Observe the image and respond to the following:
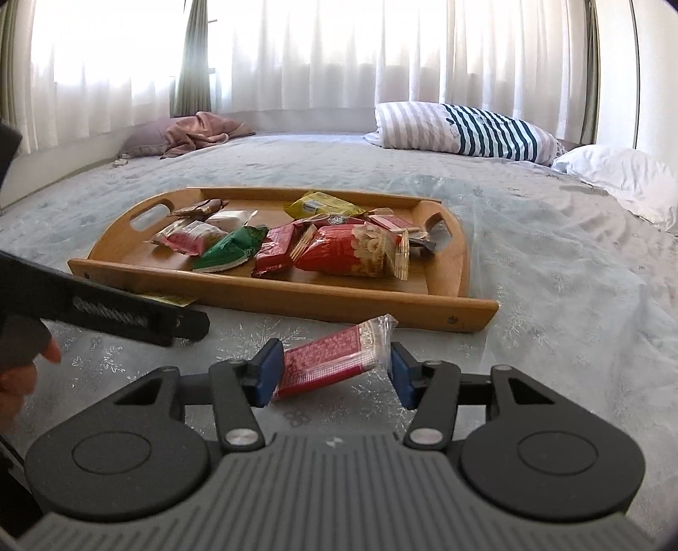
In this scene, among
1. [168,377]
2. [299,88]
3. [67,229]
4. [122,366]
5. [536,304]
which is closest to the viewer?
[168,377]

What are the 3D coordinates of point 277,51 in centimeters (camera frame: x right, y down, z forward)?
(-33.0, -123.2, 144.0)

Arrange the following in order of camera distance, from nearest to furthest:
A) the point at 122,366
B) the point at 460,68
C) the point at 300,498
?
the point at 300,498
the point at 122,366
the point at 460,68

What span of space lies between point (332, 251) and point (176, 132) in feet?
3.95

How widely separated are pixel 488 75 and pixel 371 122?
723mm

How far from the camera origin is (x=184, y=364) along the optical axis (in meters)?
0.17

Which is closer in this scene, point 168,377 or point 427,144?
point 168,377

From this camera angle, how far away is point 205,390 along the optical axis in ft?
0.27

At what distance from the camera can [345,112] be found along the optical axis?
5.176 feet

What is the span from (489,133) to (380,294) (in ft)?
4.17

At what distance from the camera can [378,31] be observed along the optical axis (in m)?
1.31

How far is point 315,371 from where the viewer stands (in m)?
0.14

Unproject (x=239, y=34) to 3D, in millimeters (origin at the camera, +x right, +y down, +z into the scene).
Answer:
(-561, -1369, 1386)

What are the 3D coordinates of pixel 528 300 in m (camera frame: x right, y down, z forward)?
(0.159, 0.025, 0.227)

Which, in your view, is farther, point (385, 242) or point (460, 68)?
point (460, 68)

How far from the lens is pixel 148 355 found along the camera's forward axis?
16.9 centimetres

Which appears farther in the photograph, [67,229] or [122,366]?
[67,229]

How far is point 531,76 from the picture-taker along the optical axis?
1246 mm

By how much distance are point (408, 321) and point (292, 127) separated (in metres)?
1.71

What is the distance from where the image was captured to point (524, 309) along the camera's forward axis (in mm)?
215

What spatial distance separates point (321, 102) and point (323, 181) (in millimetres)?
1272

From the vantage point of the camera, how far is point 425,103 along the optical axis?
1262mm

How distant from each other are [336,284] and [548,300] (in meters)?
0.19
